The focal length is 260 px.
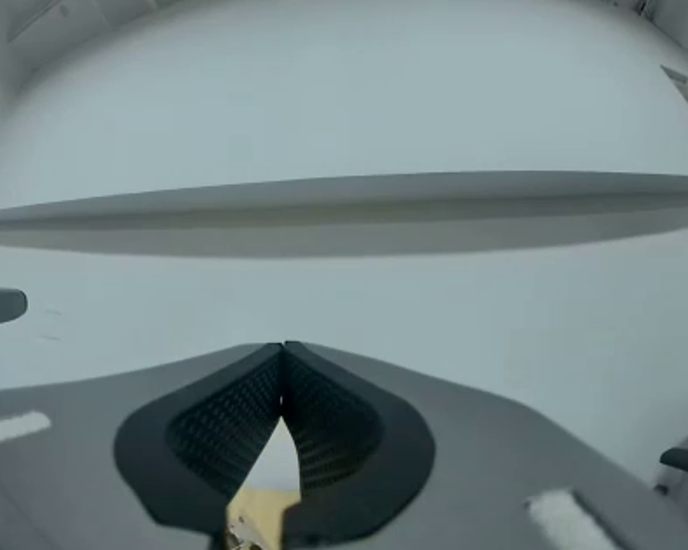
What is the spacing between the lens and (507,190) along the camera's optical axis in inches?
26.95

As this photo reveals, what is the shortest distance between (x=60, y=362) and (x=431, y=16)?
196.5cm

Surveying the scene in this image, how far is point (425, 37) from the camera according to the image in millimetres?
708

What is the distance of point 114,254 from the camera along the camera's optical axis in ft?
2.312

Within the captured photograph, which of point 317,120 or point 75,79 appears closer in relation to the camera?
point 317,120

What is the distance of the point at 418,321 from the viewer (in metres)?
0.678

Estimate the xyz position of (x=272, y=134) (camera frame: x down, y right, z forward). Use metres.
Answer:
(-0.374, -0.183, 0.617)

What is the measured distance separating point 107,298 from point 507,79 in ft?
4.962

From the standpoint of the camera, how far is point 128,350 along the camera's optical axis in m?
0.646

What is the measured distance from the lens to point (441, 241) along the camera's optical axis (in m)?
0.718

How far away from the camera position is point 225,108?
64.7 cm

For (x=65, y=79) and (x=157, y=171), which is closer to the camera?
(x=157, y=171)

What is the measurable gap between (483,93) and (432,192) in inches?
14.05

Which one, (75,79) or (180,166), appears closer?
(180,166)

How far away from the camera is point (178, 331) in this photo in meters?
0.664

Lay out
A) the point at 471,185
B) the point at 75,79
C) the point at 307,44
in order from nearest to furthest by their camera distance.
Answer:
the point at 471,185, the point at 307,44, the point at 75,79

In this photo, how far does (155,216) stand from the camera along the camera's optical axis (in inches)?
28.85

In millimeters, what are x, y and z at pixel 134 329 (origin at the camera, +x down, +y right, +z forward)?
(202, -621, 660)

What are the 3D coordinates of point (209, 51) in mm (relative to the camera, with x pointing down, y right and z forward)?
(-908, -519, 729)

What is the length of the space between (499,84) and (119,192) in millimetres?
1239

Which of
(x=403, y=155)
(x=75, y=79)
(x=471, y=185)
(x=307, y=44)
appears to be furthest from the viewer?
(x=75, y=79)

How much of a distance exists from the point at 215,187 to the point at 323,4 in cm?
101.6

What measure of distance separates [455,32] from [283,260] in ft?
3.415
